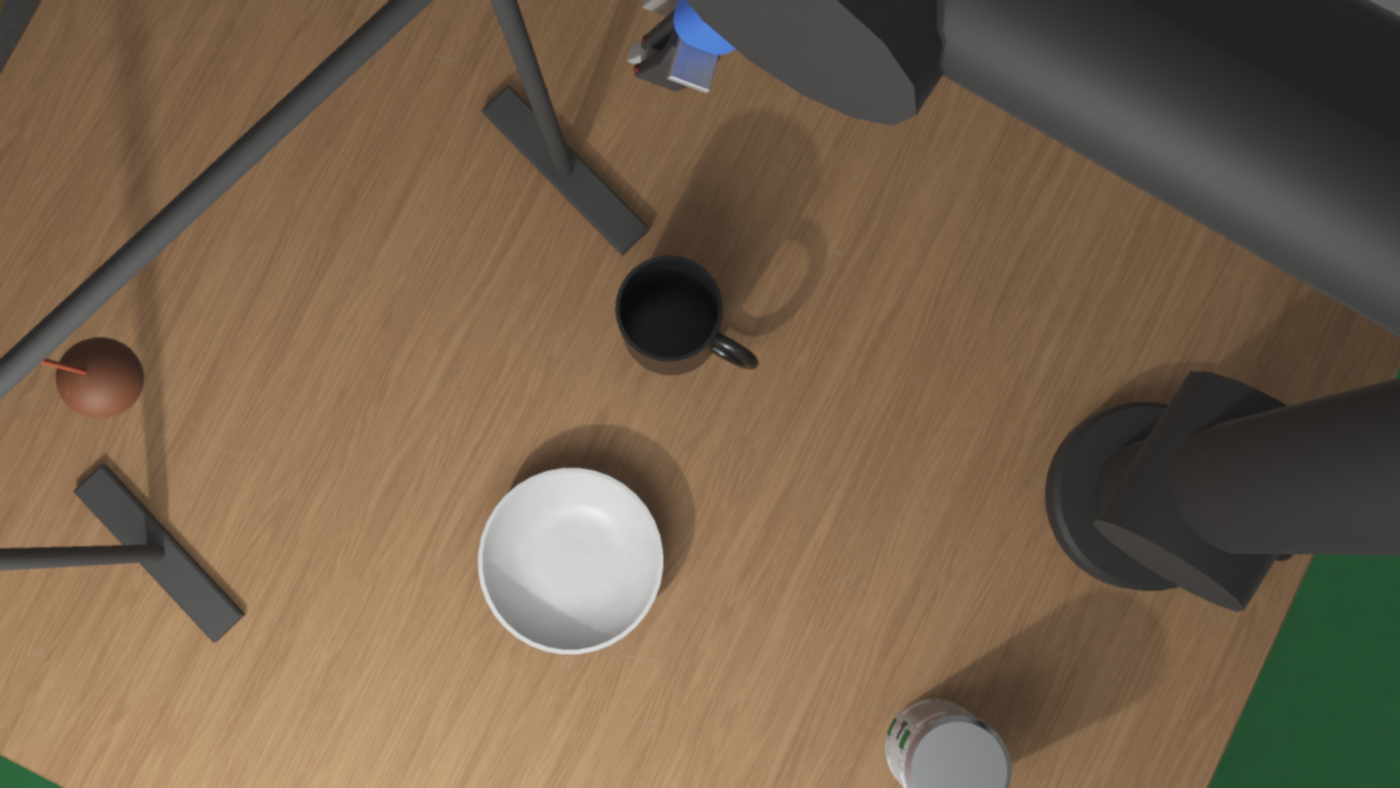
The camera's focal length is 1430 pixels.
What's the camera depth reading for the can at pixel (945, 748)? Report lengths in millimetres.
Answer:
The camera is 984 millimeters from the can at pixel (945, 748).
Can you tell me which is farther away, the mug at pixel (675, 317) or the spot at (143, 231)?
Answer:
Looks like the mug at pixel (675, 317).
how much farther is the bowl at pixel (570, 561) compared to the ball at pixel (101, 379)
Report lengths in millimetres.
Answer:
Roughly 371 millimeters.
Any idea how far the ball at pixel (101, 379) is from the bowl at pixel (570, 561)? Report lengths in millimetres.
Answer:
445 millimeters or so.
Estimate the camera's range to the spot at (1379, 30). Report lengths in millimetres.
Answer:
That's 428 millimeters.
